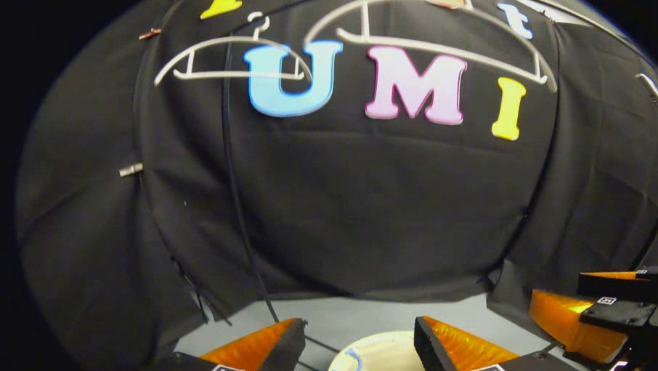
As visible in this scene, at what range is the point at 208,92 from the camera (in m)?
0.663

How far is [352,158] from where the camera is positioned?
0.740 m

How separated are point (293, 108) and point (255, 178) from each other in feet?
0.984

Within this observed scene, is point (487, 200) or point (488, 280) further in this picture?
point (488, 280)

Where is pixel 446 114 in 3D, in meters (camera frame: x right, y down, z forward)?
(0.358, -0.269, 0.639)

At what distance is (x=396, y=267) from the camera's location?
0.939 meters

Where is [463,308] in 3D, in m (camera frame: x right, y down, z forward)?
(0.735, 0.756, 0.953)

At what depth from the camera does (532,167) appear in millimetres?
685

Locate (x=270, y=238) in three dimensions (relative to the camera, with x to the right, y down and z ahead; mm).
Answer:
(-242, 235, 901)

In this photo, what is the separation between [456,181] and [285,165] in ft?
1.966

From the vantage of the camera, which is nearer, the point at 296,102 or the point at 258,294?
the point at 296,102

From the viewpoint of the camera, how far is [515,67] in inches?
20.27

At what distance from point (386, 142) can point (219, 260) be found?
90.3 centimetres

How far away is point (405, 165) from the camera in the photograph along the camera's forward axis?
2.402 feet

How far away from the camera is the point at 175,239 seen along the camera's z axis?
0.823m

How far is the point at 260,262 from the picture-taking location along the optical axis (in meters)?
0.954

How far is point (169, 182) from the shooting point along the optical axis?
778 millimetres

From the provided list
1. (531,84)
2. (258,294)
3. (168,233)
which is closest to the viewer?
(531,84)

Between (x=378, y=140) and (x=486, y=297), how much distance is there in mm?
1215

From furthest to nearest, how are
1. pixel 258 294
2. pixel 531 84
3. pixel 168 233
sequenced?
pixel 258 294 > pixel 168 233 > pixel 531 84

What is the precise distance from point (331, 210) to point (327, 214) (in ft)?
0.082

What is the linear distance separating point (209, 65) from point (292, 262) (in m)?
0.959
